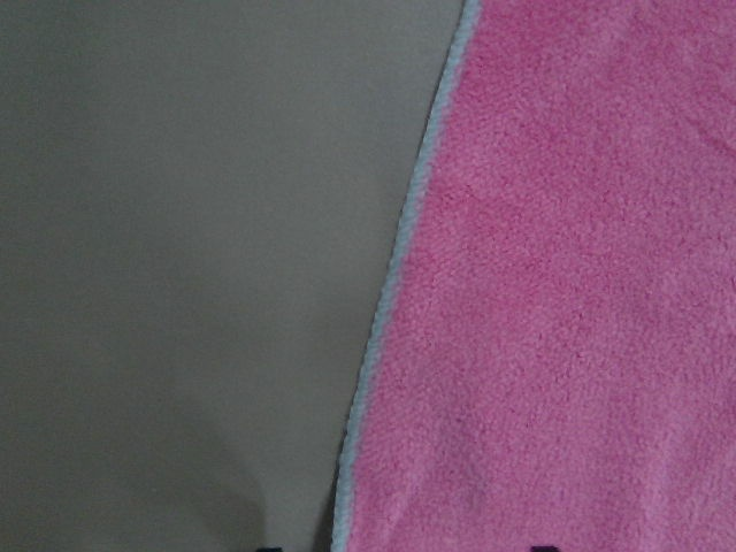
Prompt: Determine the distance from the spot at (372, 373) to the spot at (142, 277). Give it in mm.
Response: 72 millimeters.

Prompt: Measure how far the spot at (62, 101) and the spot at (83, 354) are from each other. Give it in mm.
Response: 69 millimeters.

Prompt: From the camera, how far is the spot at (142, 277)? Give it in mm.
Response: 149 millimeters.

